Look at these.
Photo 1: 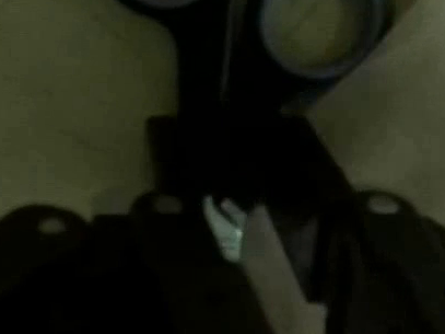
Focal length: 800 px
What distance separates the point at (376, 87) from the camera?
17.3 cm

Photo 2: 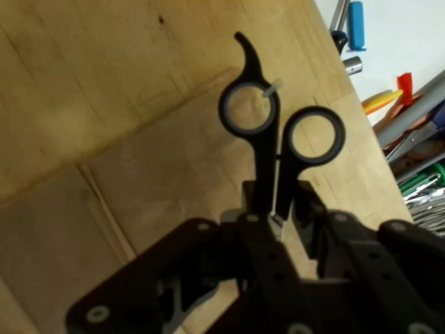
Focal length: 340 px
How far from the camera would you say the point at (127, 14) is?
21.3 cm

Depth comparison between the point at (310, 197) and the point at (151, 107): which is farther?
the point at (151, 107)

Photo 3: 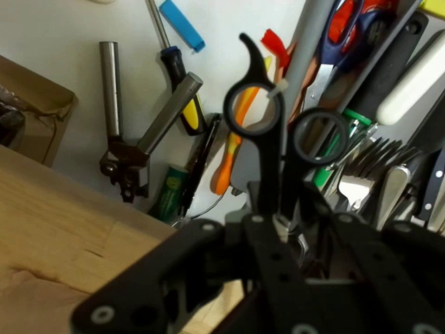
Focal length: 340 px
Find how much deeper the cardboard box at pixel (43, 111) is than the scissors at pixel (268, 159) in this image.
18.5 cm

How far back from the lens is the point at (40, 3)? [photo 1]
16.2 cm

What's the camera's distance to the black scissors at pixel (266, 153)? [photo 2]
16.3 cm

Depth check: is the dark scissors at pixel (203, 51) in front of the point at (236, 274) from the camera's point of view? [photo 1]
nope

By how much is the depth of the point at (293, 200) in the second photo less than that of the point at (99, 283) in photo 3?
6.6 cm

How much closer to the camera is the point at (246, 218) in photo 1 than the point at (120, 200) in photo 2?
4.7 cm

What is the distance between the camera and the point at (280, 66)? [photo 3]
36.3 cm

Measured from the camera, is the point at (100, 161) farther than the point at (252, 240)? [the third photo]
yep

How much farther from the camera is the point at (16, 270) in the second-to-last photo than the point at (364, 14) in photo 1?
5.4 cm

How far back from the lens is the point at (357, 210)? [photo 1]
13.3 cm

